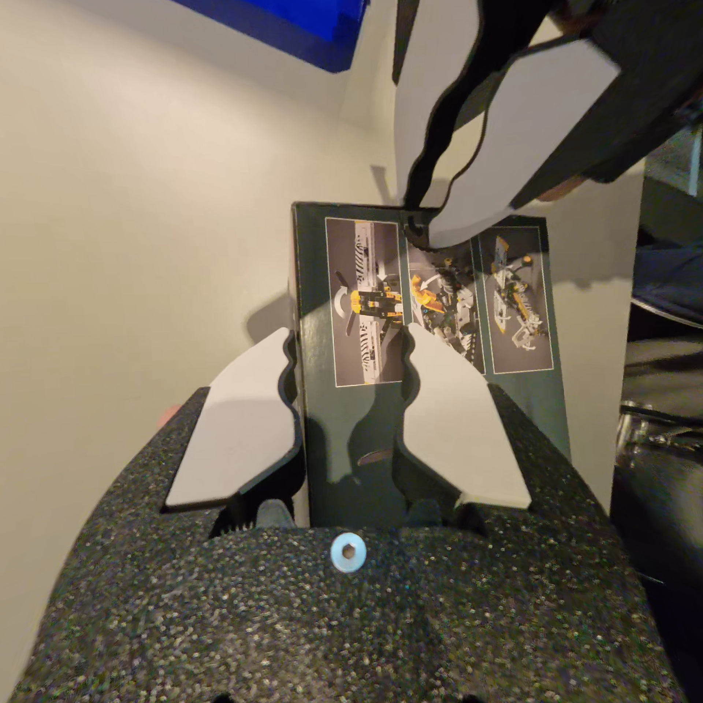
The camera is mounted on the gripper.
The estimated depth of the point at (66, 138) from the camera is 195 millimetres.
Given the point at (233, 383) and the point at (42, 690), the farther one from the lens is the point at (233, 383).
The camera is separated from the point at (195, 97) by 216 millimetres.
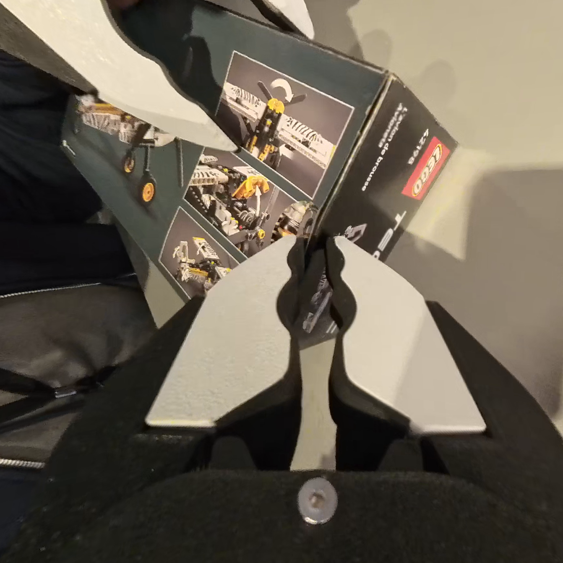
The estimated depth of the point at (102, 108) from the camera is 240 millimetres.
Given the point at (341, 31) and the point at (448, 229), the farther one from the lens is the point at (341, 31).
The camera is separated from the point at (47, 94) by 296 millimetres.
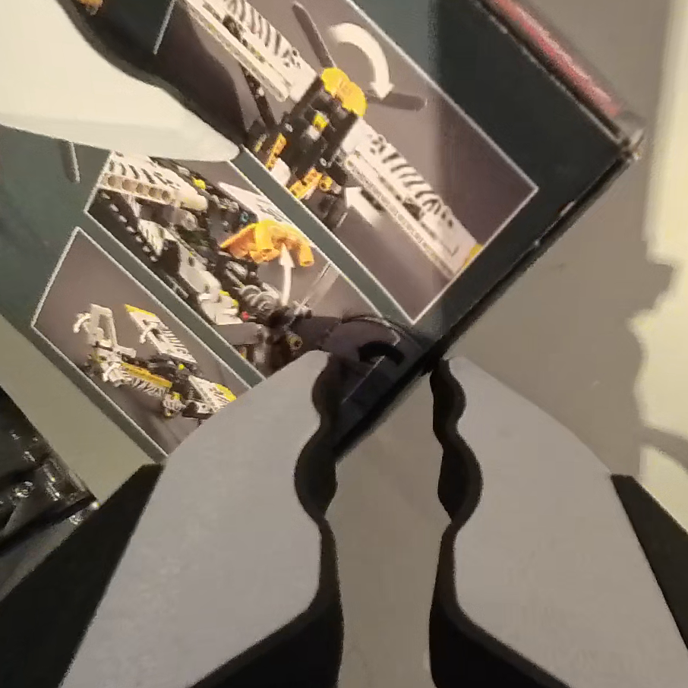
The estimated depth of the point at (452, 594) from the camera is 71 millimetres.
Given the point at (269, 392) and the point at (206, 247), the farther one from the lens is the point at (206, 247).
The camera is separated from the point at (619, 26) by 173 millimetres.
